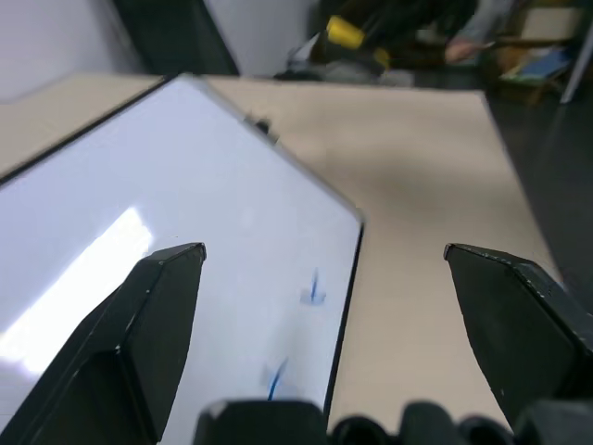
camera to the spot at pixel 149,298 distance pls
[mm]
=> 66 millimeters
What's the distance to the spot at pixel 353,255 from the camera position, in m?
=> 0.324 meters
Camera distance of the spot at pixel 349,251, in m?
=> 0.326 meters
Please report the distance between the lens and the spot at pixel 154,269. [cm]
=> 7.3 centimeters
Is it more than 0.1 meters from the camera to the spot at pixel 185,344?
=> no
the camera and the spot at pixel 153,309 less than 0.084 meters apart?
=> yes
